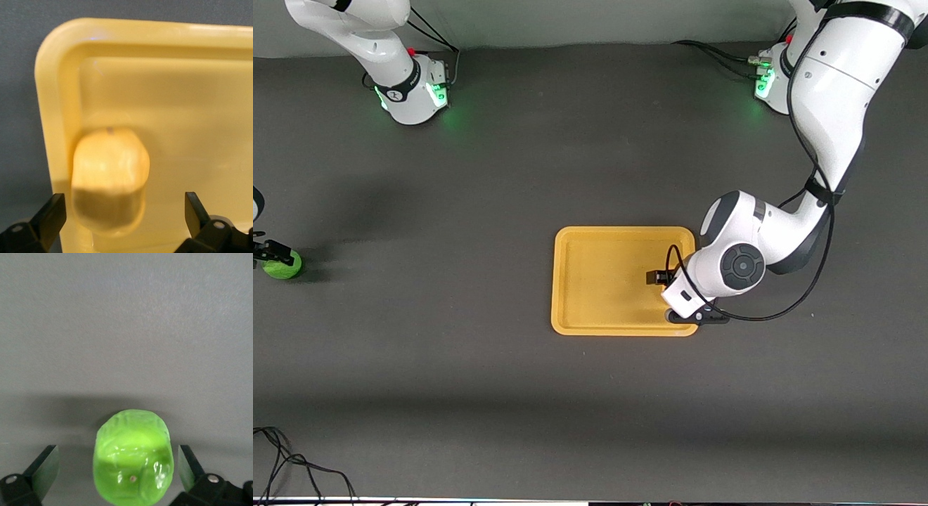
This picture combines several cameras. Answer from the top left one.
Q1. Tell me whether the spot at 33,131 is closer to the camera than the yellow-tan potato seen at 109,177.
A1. no

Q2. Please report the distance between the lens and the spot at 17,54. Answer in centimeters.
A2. It's roughly 16.1 centimeters from the lens.

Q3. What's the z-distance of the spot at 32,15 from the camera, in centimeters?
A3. Close to 15.3 centimeters.

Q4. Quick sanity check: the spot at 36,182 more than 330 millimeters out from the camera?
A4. no

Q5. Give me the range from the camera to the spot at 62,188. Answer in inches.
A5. Close to 6.8 inches.

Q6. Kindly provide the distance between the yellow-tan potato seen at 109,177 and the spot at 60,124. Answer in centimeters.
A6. Close to 5.4 centimeters.

